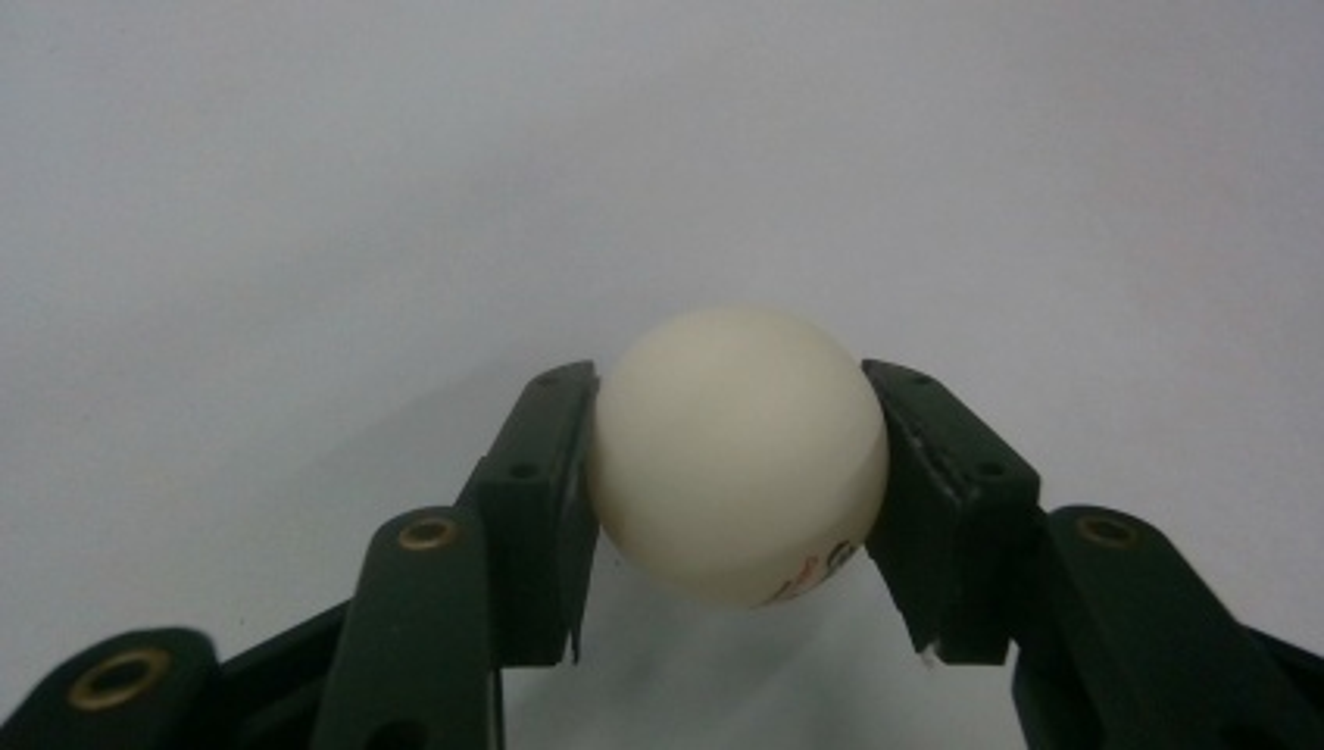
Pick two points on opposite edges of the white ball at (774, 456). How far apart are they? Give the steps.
Actual span ≈ 3.5 cm
Opposite edges: (591, 456), (885, 456)
Apparent span = 885 - 591 = 294 px
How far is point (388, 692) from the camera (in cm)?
5.0
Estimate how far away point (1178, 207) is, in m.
0.188
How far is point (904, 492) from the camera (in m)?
0.080
